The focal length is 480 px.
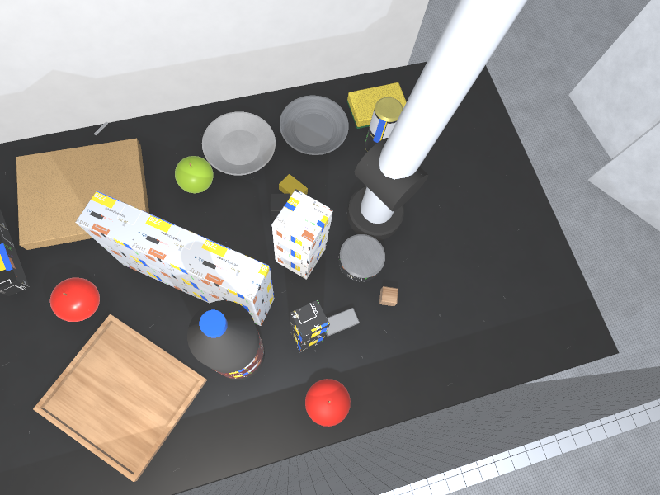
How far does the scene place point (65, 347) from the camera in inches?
32.63

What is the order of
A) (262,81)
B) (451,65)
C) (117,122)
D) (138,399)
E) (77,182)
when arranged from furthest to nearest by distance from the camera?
(262,81) → (117,122) → (77,182) → (138,399) → (451,65)

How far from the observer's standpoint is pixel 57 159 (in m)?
0.911

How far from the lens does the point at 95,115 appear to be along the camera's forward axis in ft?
4.437

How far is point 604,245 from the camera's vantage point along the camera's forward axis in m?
1.922

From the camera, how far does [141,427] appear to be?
2.606 ft

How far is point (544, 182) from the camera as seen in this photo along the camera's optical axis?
1.995m

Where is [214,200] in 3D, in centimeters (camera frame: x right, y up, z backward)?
(-22.6, 9.2, -93.9)

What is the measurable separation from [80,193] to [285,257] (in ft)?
1.326

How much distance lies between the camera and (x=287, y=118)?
993mm

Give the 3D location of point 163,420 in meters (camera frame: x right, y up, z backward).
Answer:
(-0.276, -0.287, -0.800)

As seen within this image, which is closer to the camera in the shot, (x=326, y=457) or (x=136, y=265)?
(x=136, y=265)

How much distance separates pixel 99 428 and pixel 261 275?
0.396 metres

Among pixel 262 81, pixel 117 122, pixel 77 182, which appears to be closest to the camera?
pixel 77 182

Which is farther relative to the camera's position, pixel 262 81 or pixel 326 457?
pixel 262 81

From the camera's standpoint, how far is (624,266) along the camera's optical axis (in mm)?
1898

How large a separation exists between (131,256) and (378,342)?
444 mm

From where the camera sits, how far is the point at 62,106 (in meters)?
1.284

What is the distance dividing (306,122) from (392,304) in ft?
1.374

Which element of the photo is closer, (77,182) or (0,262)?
(0,262)

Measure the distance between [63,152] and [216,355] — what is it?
57.9 cm

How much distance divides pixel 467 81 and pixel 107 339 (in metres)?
0.705

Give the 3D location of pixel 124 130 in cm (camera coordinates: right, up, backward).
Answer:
(-41.5, 23.5, -97.3)
